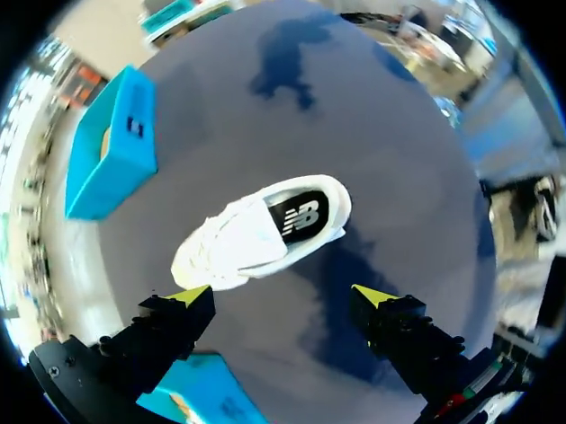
Estimate the camera's range to the surface at (269, 269). Round it. Reply in plain English. -> The range from the camera to the surface at (269, 269) is 19 cm.
Estimate the camera's range to the white shoe located at (258, 234). Round it. Reply in plain English. -> The range from the camera to the white shoe located at (258, 234) is 20 cm.
Estimate the camera's range to the black insole located at (301, 215). Round it. Reply in plain English. -> The range from the camera to the black insole located at (301, 215) is 25 cm.
Estimate the camera's range to the dark table located at (401, 176). Round it. Reply in plain English. -> The range from the camera to the dark table located at (401, 176) is 27 cm.
Estimate the camera's range to the surface at (240, 103). Round it. Reply in plain English. -> The range from the camera to the surface at (240, 103) is 34 cm.
Estimate the camera's range to the surface at (328, 334). Round it. Reply in plain English. -> The range from the camera to the surface at (328, 334) is 26 cm.
